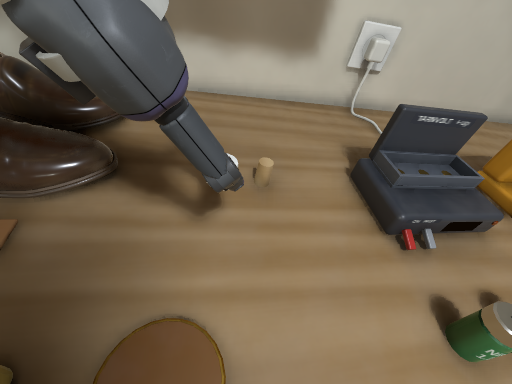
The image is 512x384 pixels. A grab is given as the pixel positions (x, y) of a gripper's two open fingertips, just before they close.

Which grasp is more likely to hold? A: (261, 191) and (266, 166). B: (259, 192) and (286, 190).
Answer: A

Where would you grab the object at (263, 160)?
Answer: [[247, 174], [277, 182]]

